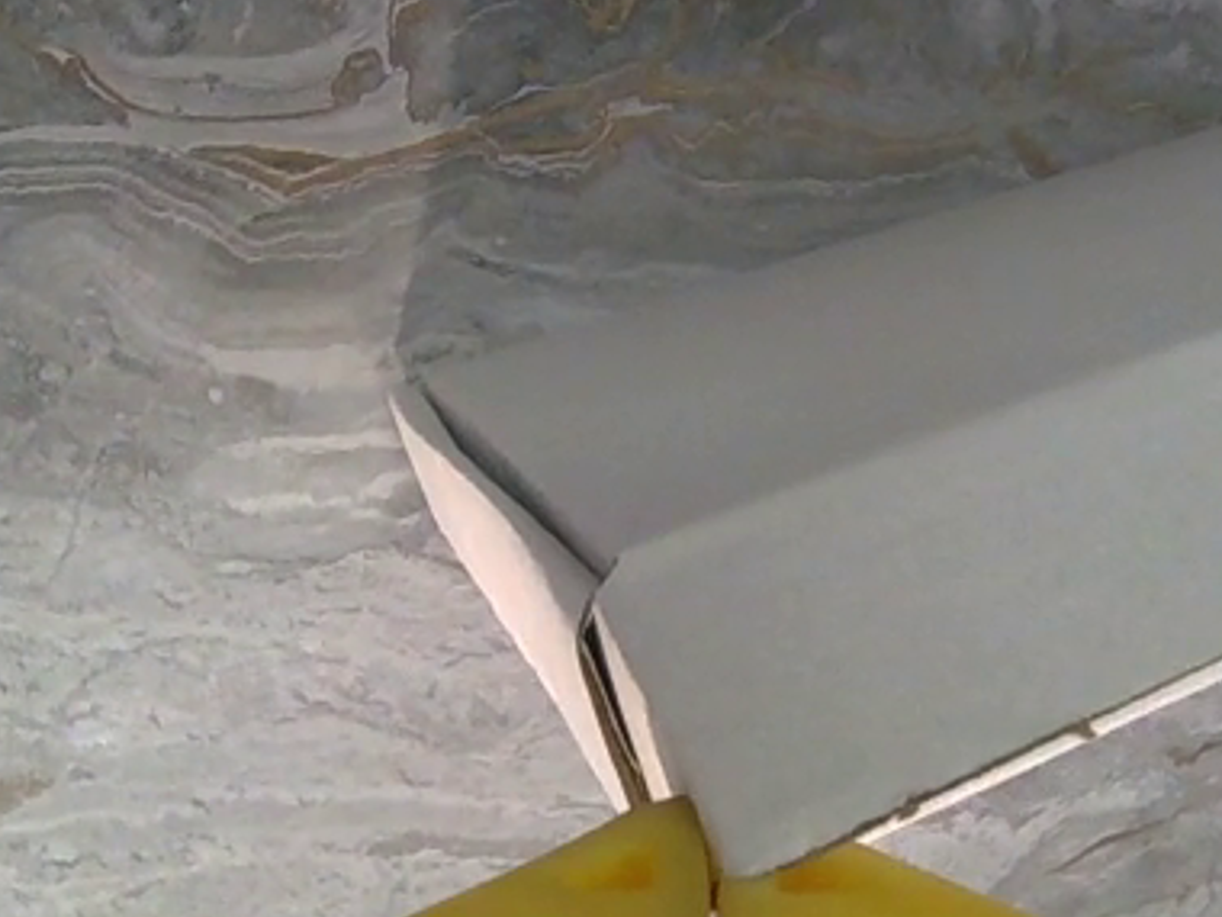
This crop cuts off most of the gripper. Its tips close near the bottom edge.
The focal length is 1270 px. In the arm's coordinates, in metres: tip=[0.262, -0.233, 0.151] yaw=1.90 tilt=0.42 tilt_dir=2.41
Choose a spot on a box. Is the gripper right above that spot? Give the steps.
Box: at (853, 532)
Spot straight below the gripper: (427, 445)
Offset right in the picture ~ 0.014 m
Offset up in the picture ~ 0.024 m (as if seen from straight overhead; perspective puts the point's pixel below the landing spot)
Picture right, in the arm's axes = (cos(yaw), sin(yaw)) = (cos(1.90), sin(1.90)) = (-0.323, 0.946)
Picture up, in the arm's axes = (-sin(yaw), cos(yaw)) = (-0.946, -0.323)
Move = offset right * picture right + offset up * picture up = 0.014 * (-0.323, 0.946) + 0.024 * (-0.946, -0.323) = (-0.027, 0.005) m
New position = tip + move = (0.262, -0.233) + (-0.027, 0.005) = (0.235, -0.228) m
Distance to move = sqrt((-0.027)**2 + 0.005**2) = 0.027 m
Lined up (within 0.02 m)? 0.027 >= 0.02, so no
